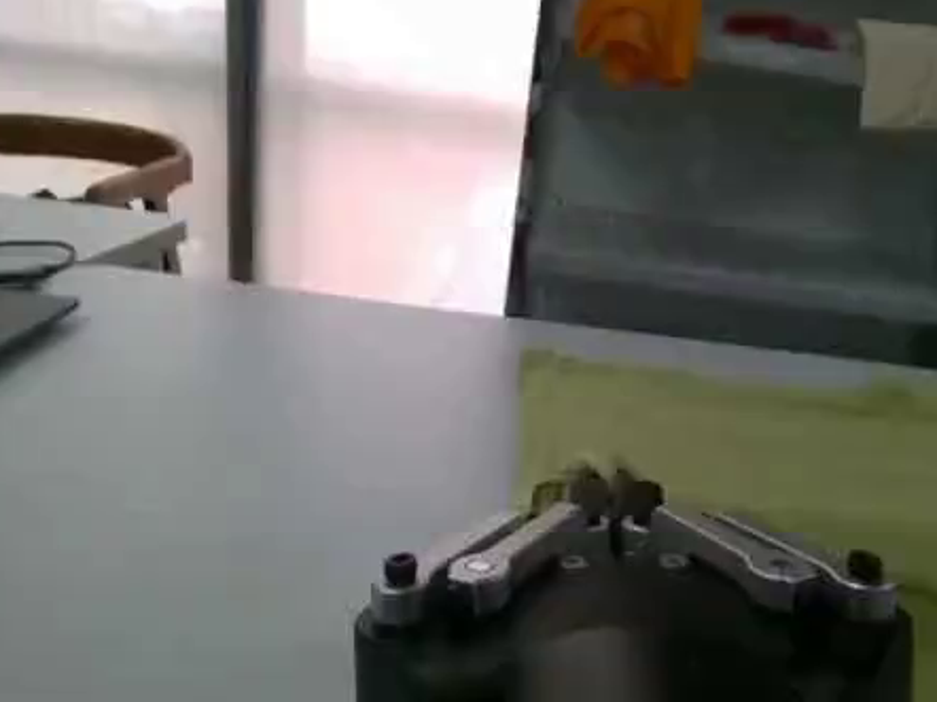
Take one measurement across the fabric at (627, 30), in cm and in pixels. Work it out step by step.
Real size ~ 18.3 cm
Endpoints: (575, 30), (698, 30)
Size in the image = 698 - 575 = 123 px
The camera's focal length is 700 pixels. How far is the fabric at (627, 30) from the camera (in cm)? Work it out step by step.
Distance from the camera = focal length * real size / size in the image = 700 * 18.3 / 123 = 104.1 cm
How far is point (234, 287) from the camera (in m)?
0.574
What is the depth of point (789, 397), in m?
0.515
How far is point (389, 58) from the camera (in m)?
1.599
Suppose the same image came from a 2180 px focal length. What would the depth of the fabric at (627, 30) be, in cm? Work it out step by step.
Distance from the camera = focal length * real size / size in the image = 2180 * 18.3 / 123 = 324.3 cm
